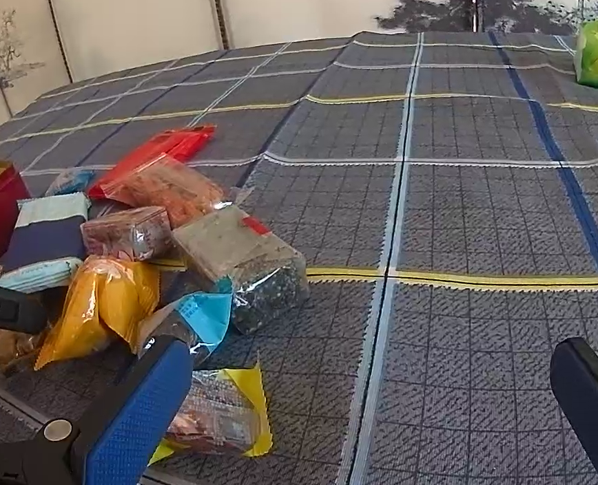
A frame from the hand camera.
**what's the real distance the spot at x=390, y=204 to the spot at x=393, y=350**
Roughly 10.0 centimeters in a straight line.

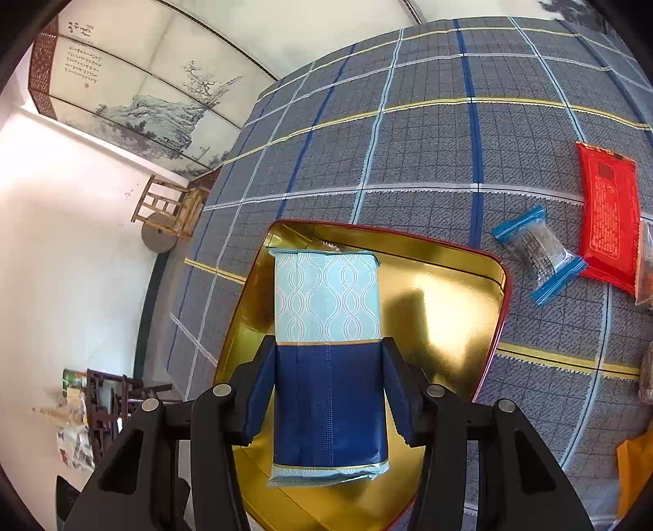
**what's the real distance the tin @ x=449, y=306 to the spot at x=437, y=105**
Roughly 19.8 centimeters in a straight line.

